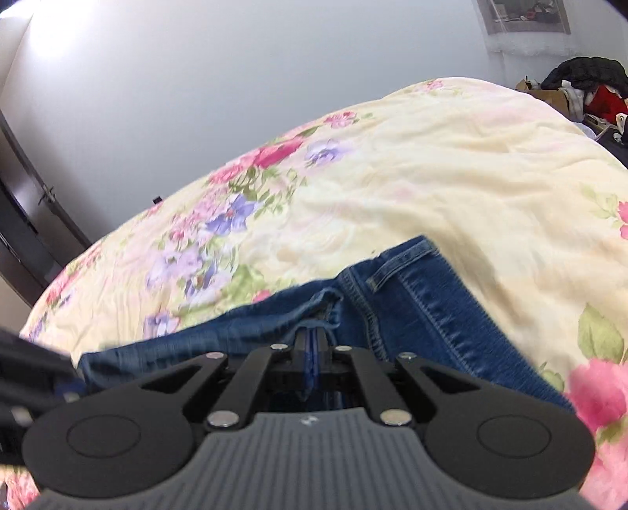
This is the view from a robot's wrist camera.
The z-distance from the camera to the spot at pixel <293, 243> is 0.344 m.
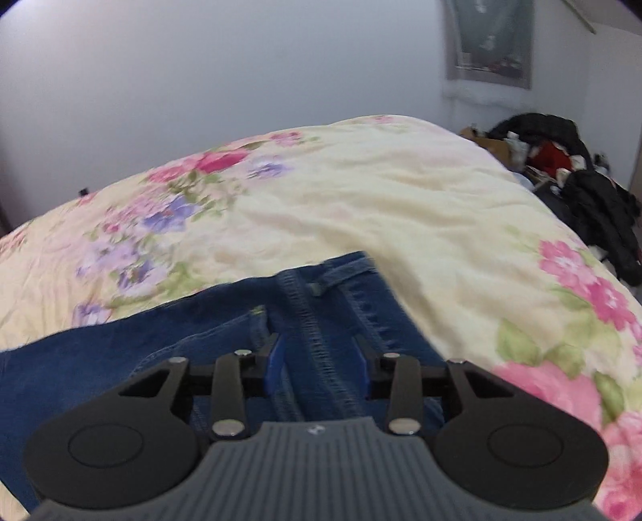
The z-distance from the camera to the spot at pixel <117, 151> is 1.491 m.
